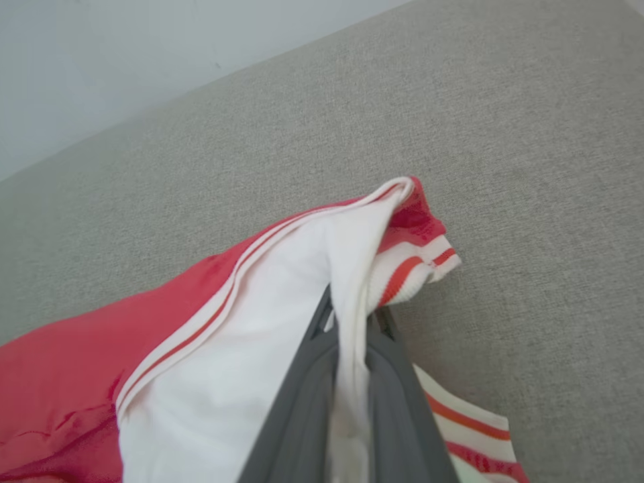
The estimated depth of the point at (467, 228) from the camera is 16.5cm.
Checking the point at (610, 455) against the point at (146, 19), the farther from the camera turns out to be the point at (146, 19).
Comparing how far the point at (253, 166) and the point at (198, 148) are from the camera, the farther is the point at (198, 148).
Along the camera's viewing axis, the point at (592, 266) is 13.8cm out.
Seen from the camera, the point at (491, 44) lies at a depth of 22.8cm.
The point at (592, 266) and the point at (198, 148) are 27.8cm apart.
